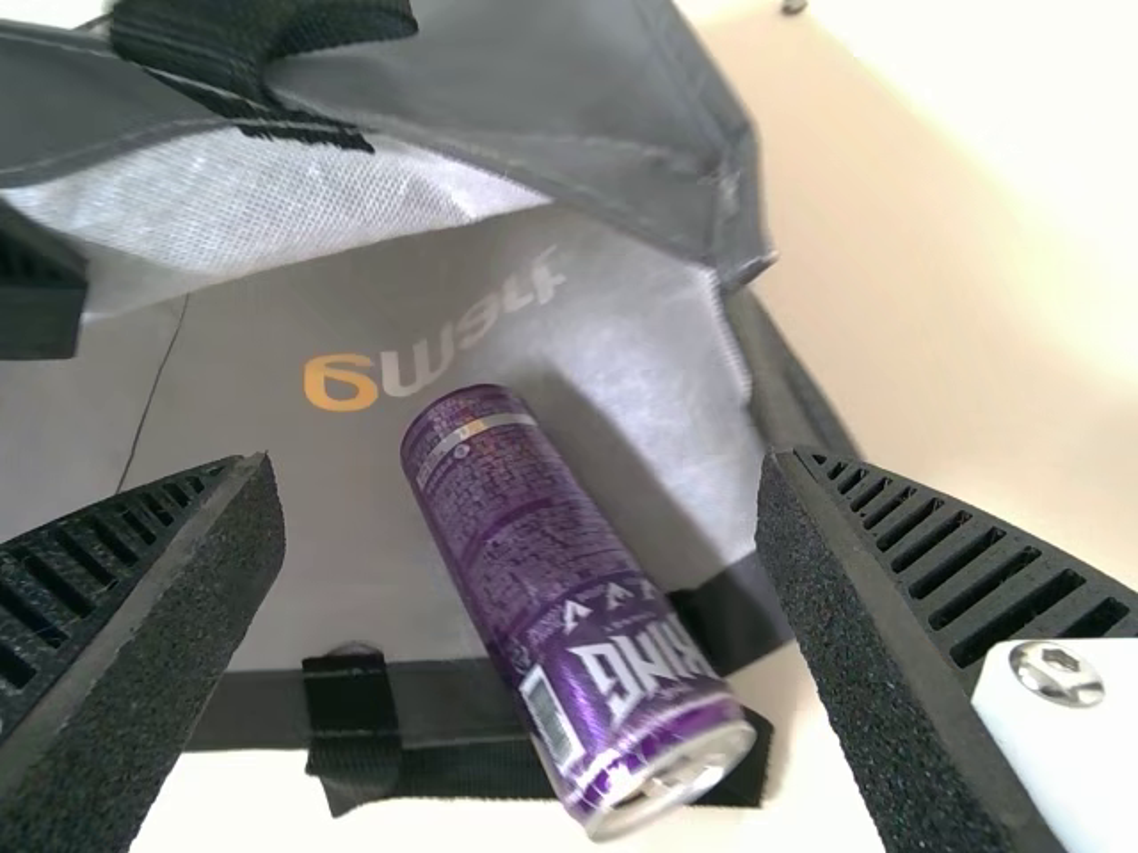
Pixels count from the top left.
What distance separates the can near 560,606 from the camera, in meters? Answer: 0.223 m
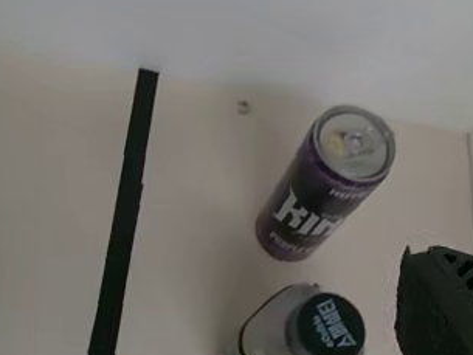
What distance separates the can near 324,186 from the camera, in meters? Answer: 0.383 m
